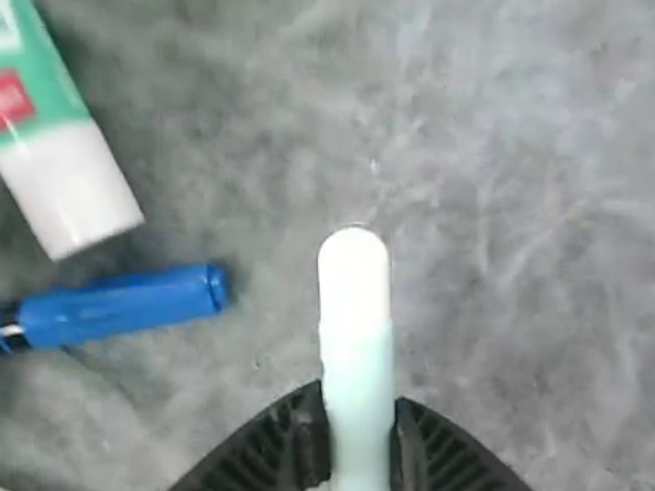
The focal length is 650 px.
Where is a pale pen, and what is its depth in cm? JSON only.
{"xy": [357, 321], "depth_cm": 10.8}
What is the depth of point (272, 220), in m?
0.142
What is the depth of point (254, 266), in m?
0.143
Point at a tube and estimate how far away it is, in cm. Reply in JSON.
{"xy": [29, 115], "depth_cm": 11.9}
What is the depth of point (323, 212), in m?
0.142
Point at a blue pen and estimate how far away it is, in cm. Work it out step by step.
Pixel: (111, 310)
Edge pixels: (81, 286), (92, 339)
Span in pixels = sqrt((92 - 81)**2 + (339 - 286)**2) = 54 px
Real span ~ 1.1 cm
Depth = focal length * real span / span in pixels = 650 * 1.1 / 54 = 13.2 cm
